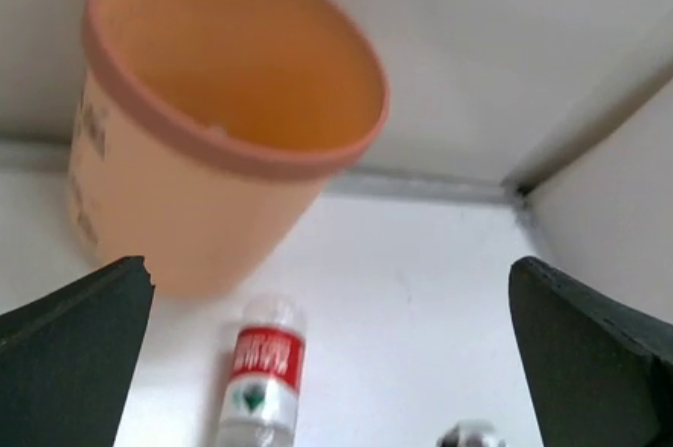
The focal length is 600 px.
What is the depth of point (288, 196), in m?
0.441
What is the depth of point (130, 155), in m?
0.421
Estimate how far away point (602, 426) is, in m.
0.095
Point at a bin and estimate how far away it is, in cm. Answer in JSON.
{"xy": [210, 133], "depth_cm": 37.7}
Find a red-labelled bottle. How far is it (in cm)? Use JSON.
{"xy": [259, 385], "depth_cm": 49.8}
